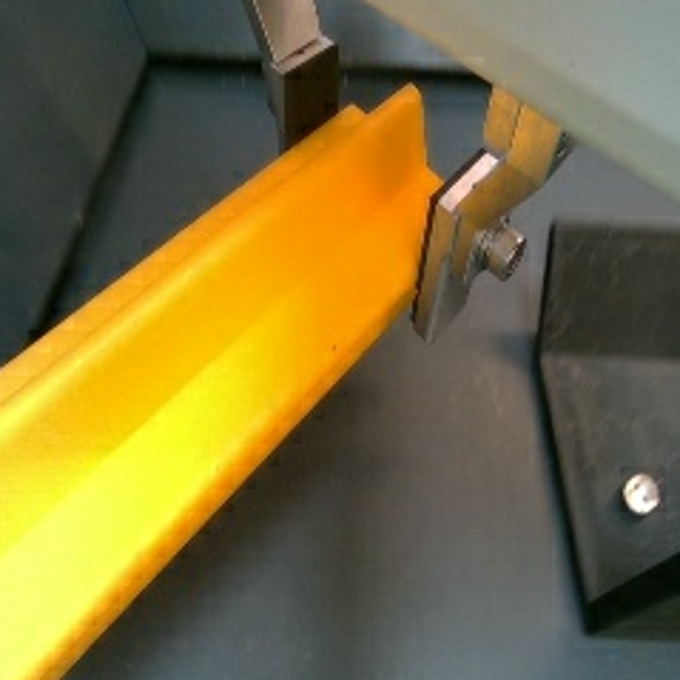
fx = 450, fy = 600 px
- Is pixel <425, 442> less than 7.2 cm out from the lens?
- nope
